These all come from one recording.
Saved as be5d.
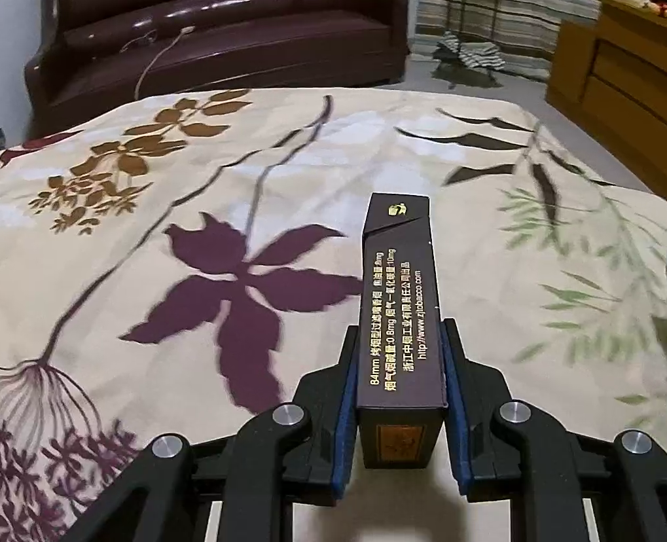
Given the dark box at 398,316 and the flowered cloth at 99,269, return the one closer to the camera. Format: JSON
{"answer": "dark box"}
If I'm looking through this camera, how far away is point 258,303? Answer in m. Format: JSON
{"answer_m": 0.193}
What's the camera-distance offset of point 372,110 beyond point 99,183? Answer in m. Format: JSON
{"answer_m": 0.100}
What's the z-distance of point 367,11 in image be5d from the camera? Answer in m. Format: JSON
{"answer_m": 1.811}
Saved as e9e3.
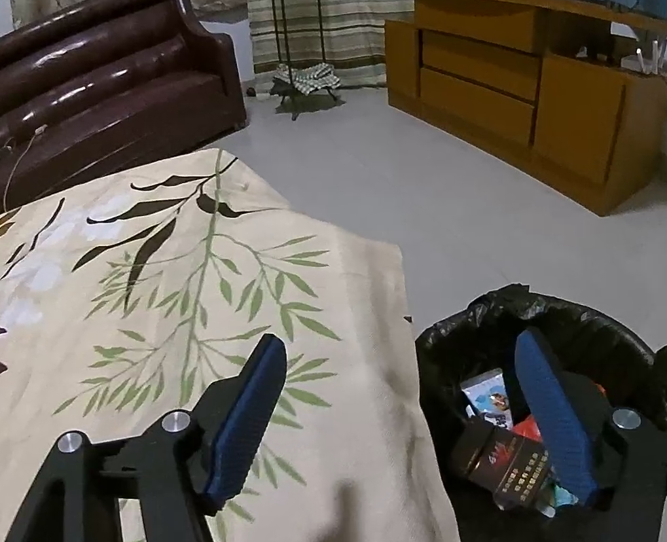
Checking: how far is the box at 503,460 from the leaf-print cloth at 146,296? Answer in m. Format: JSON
{"answer_m": 0.294}
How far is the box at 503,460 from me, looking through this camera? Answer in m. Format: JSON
{"answer_m": 0.279}
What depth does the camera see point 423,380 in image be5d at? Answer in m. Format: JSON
{"answer_m": 0.094}
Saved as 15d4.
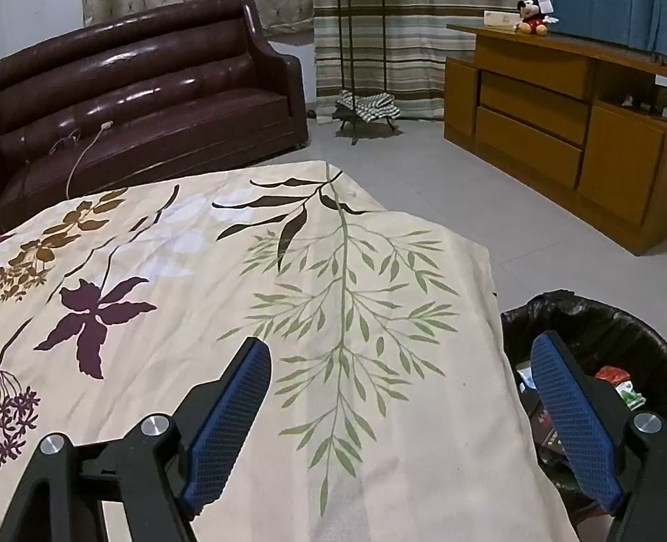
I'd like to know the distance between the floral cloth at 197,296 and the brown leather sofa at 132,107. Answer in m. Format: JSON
{"answer_m": 2.096}
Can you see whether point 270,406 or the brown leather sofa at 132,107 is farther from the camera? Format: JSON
{"answer": "brown leather sofa at 132,107"}
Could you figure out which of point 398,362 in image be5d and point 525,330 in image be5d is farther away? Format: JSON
{"answer": "point 525,330 in image be5d"}
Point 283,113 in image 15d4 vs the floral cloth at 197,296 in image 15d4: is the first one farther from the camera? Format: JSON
{"answer": true}
